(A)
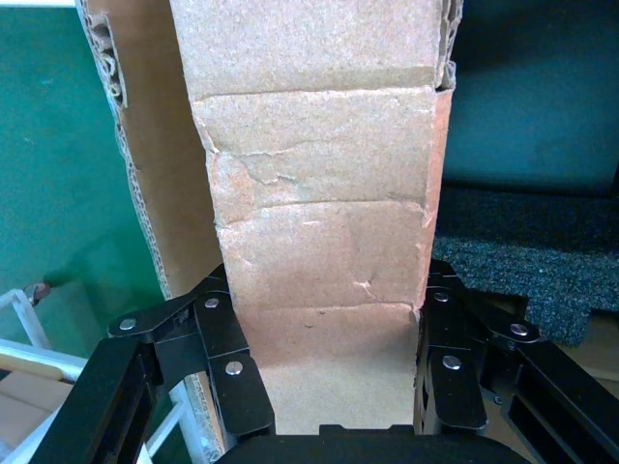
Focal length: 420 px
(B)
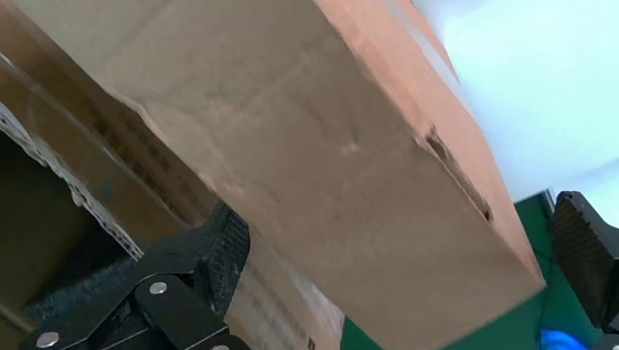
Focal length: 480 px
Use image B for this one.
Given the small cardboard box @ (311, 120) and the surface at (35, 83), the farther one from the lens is the surface at (35, 83).
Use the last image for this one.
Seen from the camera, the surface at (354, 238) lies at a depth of 12.0 cm.
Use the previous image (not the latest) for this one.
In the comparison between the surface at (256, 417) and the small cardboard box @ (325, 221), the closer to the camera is the surface at (256, 417).
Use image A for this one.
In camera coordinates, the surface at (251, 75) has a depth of 9.2 cm.
